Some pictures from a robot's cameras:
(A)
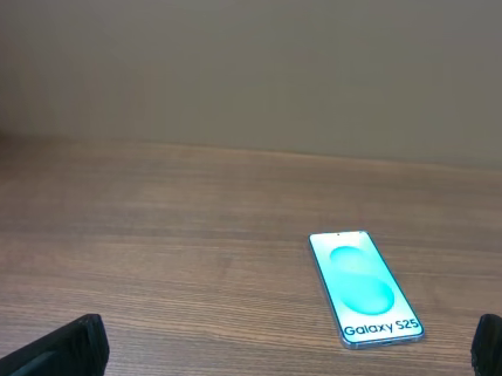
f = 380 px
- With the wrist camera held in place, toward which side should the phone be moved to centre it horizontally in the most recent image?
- left
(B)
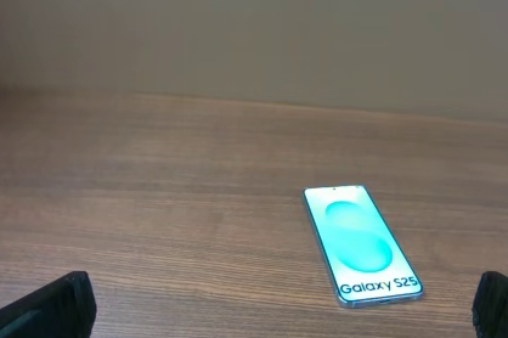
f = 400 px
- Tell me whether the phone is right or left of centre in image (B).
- right
